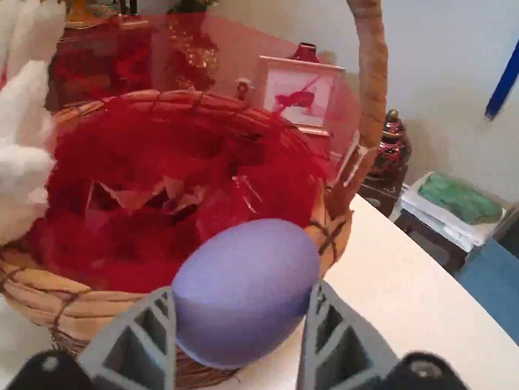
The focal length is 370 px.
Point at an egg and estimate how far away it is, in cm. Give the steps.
Location: (241, 291)
Opposite edges: (203, 243), (285, 339)
Apparent span = sqrt((285 - 203)**2 + (339 - 243)**2) = 126 px
Actual span ~ 4.1 cm
Distance from the camera = focal length * actual span / apparent span = 370 * 4.1 / 126 = 12.0 cm
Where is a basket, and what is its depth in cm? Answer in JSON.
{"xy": [54, 302], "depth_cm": 16.2}
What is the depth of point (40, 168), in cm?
13.8
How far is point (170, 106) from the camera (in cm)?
30.8
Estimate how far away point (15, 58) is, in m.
0.175
